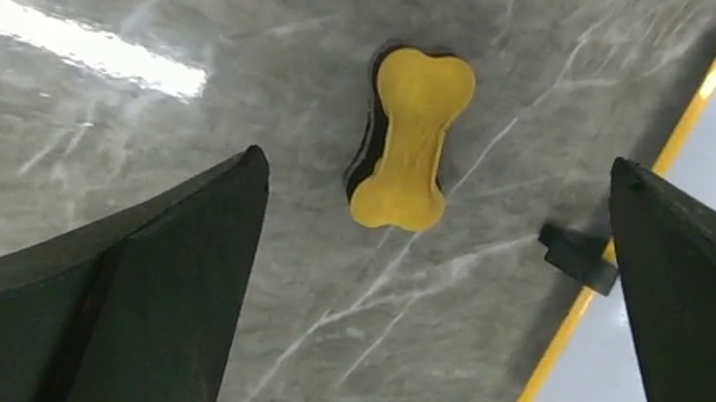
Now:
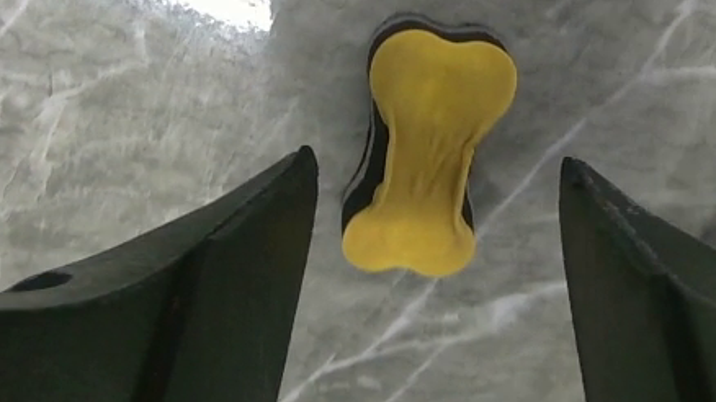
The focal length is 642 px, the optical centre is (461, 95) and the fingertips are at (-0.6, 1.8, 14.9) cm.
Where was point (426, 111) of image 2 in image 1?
[414, 105]
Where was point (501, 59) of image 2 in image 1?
[465, 70]
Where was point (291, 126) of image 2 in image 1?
[311, 122]
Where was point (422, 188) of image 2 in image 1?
[409, 161]
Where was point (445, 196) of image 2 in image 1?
[425, 168]
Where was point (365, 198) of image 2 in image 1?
[367, 171]
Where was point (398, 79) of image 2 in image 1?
[396, 82]
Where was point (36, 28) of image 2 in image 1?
[132, 48]
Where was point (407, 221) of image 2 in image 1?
[398, 186]
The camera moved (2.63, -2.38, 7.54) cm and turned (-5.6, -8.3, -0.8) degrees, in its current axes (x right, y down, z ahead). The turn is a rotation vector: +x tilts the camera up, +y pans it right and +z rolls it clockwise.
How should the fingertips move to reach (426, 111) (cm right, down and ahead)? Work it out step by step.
Match in image 1: (414, 105)
Lens distortion: small
Corrected for the turn = (414, 105) rotated by (5.6, 8.3, 0.8) degrees = (508, 42)
Parallax in x = 508 - 426 = 82 px
Pixels from centre = 508 - 461 = 47 px
Depth = (focal length · move right - pixels from centre · move ahead) / parallax = (642 · 2.63 - 47 · 7.54) / 82 = (1688.46 - 354.38) / 82 = 1334.08 / 82 = 16.3 cm
Right of the camera = (x - centre x) · depth / focal length = (426 - 461) · 16.3 / 642 = -0.9 cm
Down from the camera = (y - centre y) · depth / focal length = (111 - 95) · 16.3 / 642 = 0.4 cm
From the fingertips = (right, down, depth) - fingertips = (-0.9, 0.4, 16.3) - (-0.6, 1.8, 14.9) = (-0.3, -1.4, 1.4) cm
Between the fingers? no
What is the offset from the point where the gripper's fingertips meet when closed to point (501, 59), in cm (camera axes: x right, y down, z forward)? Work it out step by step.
Match in image 1: (465, 70)
Lens distortion: small
Corrected for the turn = (465, 70) rotated by (5.6, 8.3, 0.8) degrees = (560, 7)
Parallax in x = 560 - 501 = 59 px
Pixels from centre = 560 - 461 = 99 px
Depth = (focal length · move right - pixels from centre · move ahead) / parallax = (642 · 2.63 - 99 · 7.54) / 59 = (1688.46 - 746.46) / 59 = 942 / 59 = 16.0 cm
Right of the camera = (x - centre x) · depth / focal length = (501 - 461) · 16.0 / 642 = 1.0 cm
Down from the camera = (y - centre y) · depth / focal length = (59 - 95) · 16.0 / 642 = -0.9 cm
From the fingertips = (right, down, depth) - fingertips = (1.0, -0.9, 16.0) - (-0.6, 1.8, 14.9) = (1.6, -2.7, 1.1) cm
Between the fingers? no
